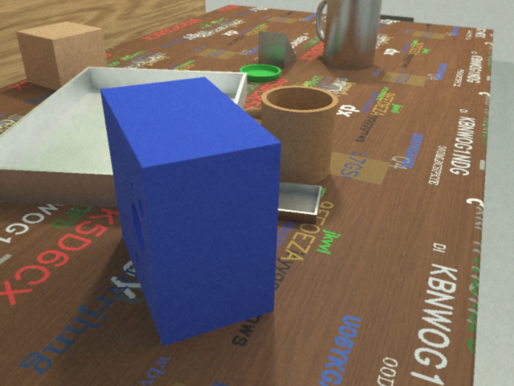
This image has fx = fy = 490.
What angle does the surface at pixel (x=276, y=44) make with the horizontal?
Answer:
approximately 90°
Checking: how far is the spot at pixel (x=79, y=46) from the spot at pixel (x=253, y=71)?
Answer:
approximately 25.1 centimetres
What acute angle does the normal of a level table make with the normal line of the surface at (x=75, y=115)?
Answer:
approximately 0°
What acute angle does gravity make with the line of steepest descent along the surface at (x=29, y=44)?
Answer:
approximately 0°
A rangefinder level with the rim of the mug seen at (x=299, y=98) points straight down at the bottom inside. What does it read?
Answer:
approximately 6.4 centimetres
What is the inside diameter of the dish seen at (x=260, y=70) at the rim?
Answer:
approximately 5.6 centimetres
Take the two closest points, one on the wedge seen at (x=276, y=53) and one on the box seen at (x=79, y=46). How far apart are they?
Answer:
approximately 23.2 centimetres
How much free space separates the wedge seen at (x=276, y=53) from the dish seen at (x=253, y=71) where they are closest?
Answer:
approximately 2.2 centimetres
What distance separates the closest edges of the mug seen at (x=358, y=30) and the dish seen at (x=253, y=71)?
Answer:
approximately 9.4 centimetres
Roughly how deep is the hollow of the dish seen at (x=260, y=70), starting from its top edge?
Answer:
approximately 0.8 centimetres
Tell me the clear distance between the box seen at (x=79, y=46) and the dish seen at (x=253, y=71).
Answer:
approximately 19.3 centimetres
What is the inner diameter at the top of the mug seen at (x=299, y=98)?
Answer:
approximately 6.1 centimetres
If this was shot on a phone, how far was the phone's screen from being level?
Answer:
approximately 59°
